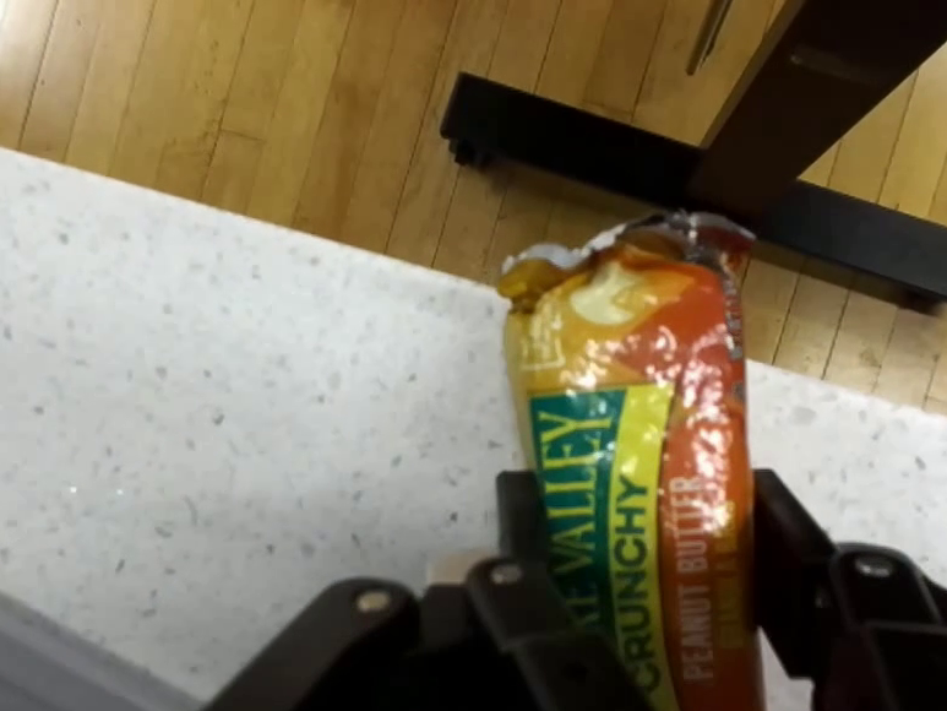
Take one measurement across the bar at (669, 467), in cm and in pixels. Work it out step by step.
Physical span ≈ 3.6 cm
Opposite edges: (533, 471), (750, 466)
Span in the image = √((750 − 533)² + (471 − 466)²) = 217 px
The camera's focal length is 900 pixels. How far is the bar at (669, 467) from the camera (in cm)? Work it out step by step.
Depth = focal length × physical span ÷ span in the image = 900 × 3.6 ÷ 217 = 14.9 cm
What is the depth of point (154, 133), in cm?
102.9
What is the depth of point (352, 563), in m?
0.192
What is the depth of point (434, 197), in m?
1.002
